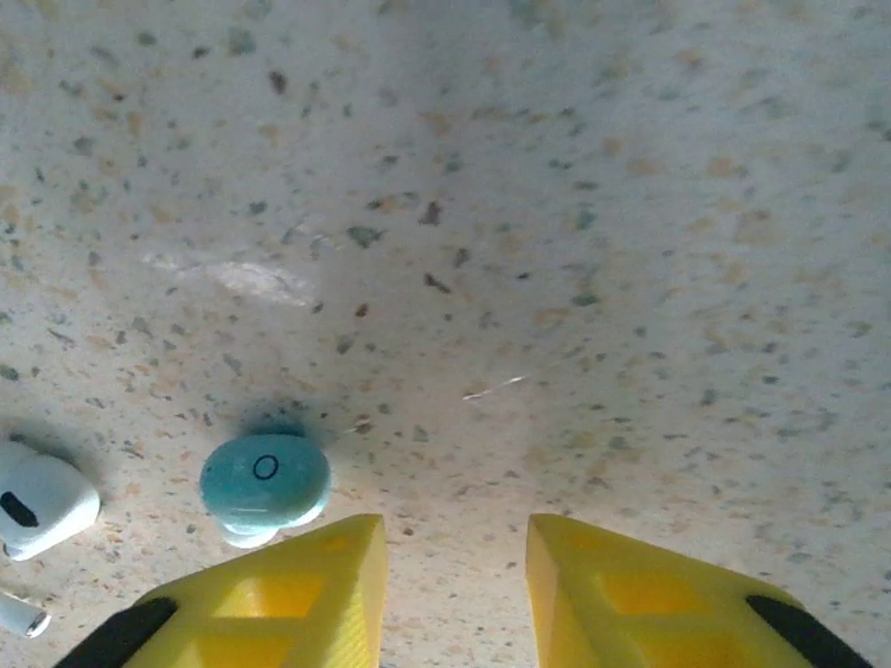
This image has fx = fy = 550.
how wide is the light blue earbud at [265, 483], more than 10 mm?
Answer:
yep
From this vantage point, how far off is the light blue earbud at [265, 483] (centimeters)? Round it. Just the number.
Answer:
9
